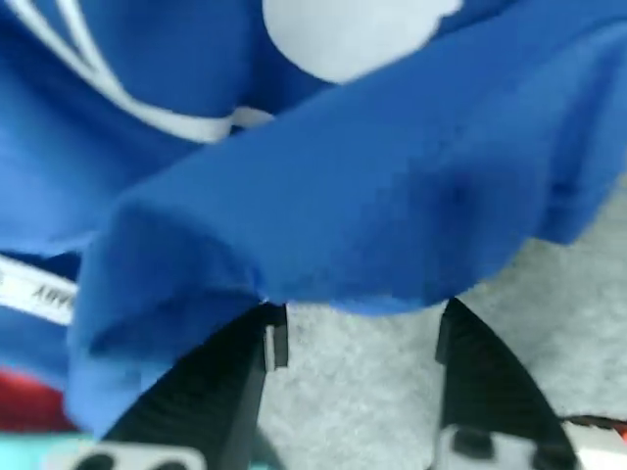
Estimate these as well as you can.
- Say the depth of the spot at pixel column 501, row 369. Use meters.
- Approx. 0.098 m
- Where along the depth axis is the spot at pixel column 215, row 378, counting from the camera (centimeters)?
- Approx. 9.7 cm
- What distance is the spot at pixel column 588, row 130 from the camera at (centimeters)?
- Approx. 12.1 cm
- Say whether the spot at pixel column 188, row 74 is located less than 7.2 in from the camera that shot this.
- Yes
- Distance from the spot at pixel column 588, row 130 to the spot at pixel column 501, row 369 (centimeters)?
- Approx. 7.1 cm
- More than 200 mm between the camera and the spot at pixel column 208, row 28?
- No
